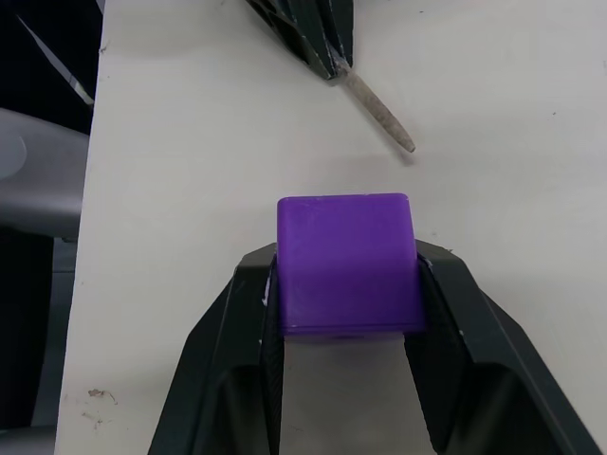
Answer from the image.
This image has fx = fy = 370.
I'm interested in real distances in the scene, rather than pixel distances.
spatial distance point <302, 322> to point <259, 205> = 2 in
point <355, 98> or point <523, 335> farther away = point <355, 98>
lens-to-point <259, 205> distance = 4 in
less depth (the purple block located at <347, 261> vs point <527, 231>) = the purple block located at <347, 261>
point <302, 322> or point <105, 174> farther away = point <105, 174>
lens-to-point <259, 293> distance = 3 in
